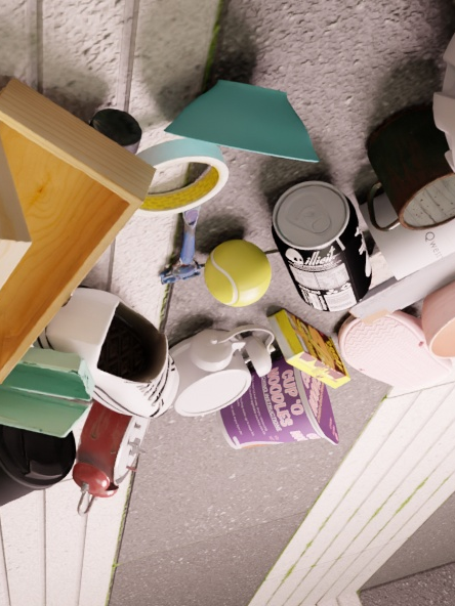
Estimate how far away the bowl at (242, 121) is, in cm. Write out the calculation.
Edges: (166, 126), (319, 158)
Real size parallel to the image plane ≈ 11.9 cm
Apparent size = sqrt((319 - 166)^2 + (158 - 126)^2) = 156 px
Focal length ≈ 940 px
Distance from the camera = focal length * real size / apparent size = 940 * 11.9 / 156 = 71.7 cm
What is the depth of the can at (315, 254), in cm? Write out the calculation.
Edges: (301, 181), (344, 310)
Real size parallel to the image plane ≈ 13.2 cm
Apparent size = sqrt((344 - 301)^2 + (310 - 181)^2) = 136 px
Distance from the camera = focal length * real size / apparent size = 940 * 13.2 / 136 = 91.2 cm
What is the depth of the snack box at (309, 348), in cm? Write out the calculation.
Edges: (270, 325), (349, 376)
Real size parallel to the image plane ≈ 11.3 cm
Apparent size = sqrt((349 - 270)^2 + (376 - 325)^2) = 94 px
Distance from the camera = focal length * real size / apparent size = 940 * 11.3 / 94 = 113.0 cm
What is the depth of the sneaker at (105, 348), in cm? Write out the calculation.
Edges: (58, 311), (173, 402)
Real size parallel to the image plane ≈ 14.5 cm
Apparent size = sqrt((173 - 58)^2 + (402 - 311)^2) = 147 px
Distance from the camera = focal length * real size / apparent size = 940 * 14.5 / 147 = 92.7 cm
